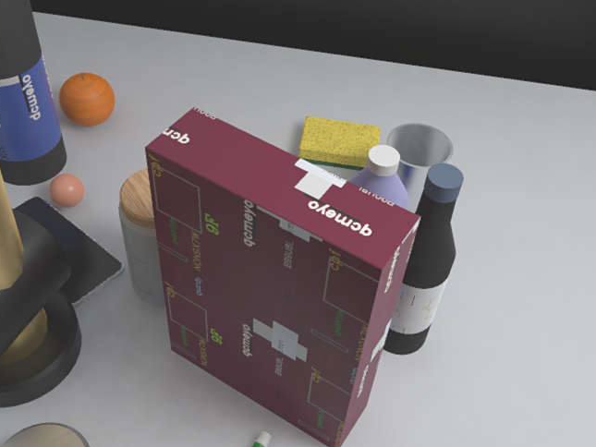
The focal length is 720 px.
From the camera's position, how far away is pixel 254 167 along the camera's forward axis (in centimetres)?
51.4

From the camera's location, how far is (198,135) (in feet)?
1.749

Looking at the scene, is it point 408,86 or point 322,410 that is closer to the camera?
point 322,410

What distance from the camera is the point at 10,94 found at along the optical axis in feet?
2.524

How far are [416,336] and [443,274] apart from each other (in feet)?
0.322

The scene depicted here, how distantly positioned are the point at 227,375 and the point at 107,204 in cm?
28.3

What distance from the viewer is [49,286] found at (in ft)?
2.099

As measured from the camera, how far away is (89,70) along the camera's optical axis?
1022mm

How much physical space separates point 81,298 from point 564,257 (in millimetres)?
550

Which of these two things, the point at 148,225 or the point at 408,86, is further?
the point at 408,86

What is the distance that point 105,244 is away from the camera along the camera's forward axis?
81.5cm

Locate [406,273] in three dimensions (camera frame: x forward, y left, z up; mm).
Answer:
(648, -98, -46)

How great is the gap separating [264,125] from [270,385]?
42.2 centimetres

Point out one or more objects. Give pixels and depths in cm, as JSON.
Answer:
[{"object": "sponge", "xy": [337, 142], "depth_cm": 91.6}, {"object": "box", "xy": [275, 271], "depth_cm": 53.0}, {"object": "bottle", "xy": [426, 261], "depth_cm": 63.3}]

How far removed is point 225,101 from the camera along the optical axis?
39.23 inches

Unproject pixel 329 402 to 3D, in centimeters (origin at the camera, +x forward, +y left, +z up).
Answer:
(61.2, -2.7, -15.3)

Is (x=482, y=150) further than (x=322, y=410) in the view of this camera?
Yes

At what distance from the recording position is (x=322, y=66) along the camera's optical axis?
1065mm
